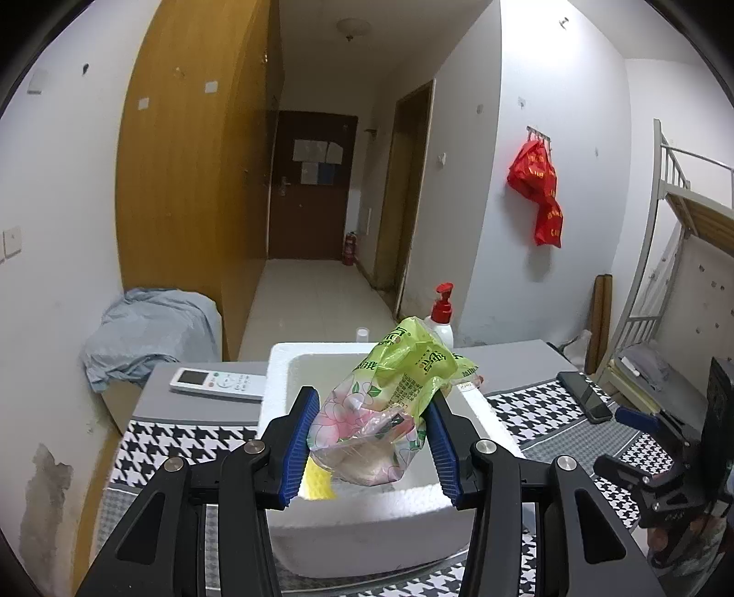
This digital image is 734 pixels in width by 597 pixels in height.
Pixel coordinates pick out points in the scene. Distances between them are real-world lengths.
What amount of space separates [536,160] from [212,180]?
157.0 cm

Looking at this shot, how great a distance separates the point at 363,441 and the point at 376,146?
11.401 feet

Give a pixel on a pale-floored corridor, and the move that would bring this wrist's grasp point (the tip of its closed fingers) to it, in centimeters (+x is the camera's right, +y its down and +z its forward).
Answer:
(312, 294), offset (-56.6, -28.6, 263.3)

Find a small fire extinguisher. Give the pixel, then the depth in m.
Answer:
(350, 248), 3.706 m

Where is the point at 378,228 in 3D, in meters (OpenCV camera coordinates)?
(0.095, -0.958, 2.873)

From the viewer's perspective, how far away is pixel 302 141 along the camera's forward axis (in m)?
3.056

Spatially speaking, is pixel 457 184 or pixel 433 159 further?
pixel 433 159

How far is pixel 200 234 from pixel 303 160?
8.808 feet

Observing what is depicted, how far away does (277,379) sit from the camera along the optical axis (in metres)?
0.213

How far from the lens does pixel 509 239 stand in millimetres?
1373

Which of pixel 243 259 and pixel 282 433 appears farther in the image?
pixel 243 259

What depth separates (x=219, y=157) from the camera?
953 millimetres

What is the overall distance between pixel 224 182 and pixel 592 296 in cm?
269.4

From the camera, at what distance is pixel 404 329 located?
0.384ft

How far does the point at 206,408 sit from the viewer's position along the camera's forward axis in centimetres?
35.9

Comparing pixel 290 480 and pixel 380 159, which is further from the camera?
pixel 380 159

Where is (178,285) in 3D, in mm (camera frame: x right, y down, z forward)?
(-939, -168, 1158)

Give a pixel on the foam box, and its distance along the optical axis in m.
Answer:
(367,514), 0.121 m

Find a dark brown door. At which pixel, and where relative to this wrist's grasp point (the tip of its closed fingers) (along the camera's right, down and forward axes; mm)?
(309, 183), offset (-778, -1817, 3217)

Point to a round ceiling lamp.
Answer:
(352, 27)

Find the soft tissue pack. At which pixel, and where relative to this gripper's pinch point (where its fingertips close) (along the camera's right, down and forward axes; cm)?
[383,422], offset (0.5, 0.0, -3.9)

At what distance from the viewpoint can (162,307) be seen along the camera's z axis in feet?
3.353

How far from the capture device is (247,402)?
0.388 meters
